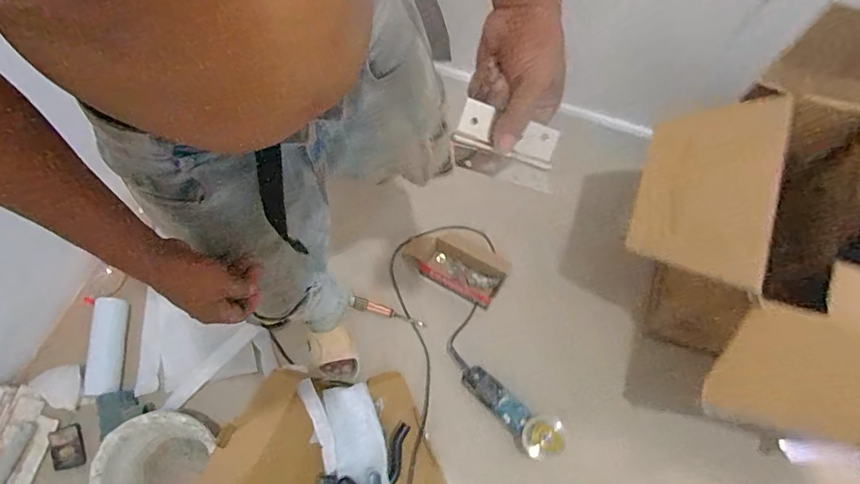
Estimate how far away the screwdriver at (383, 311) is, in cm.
118.6
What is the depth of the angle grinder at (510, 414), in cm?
109.1
